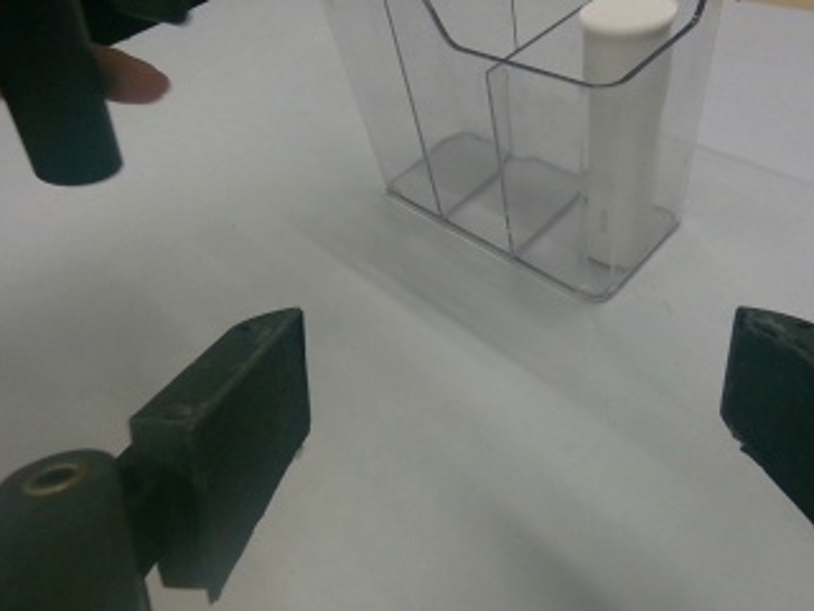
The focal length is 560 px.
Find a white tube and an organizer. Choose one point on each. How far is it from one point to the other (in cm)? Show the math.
White tube: pixel (621, 113), depth ~ 14.4 cm
Organizer: pixel (535, 143), depth ~ 16.9 cm
Gap across the image ~ 1.9 cm
Depth gap = 16.9 - 14.4 = 2.5 cm
Total distance = sqrt(gap across the image**2 + depth gap**2) = sqrt(1.9**2 + 2.5**2) = 3.1 cm
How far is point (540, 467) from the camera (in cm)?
16.6
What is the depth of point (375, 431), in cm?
18.4
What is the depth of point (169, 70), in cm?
42.2
